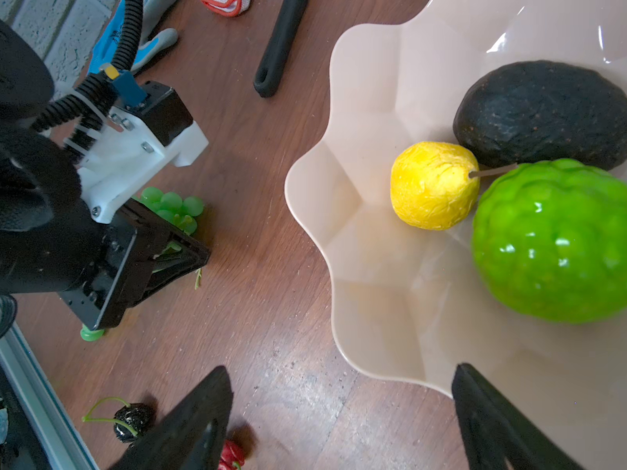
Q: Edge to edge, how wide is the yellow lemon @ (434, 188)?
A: 0.05 meters
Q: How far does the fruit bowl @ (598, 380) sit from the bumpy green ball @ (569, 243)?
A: 0.07 meters
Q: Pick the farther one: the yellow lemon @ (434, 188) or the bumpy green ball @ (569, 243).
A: the yellow lemon
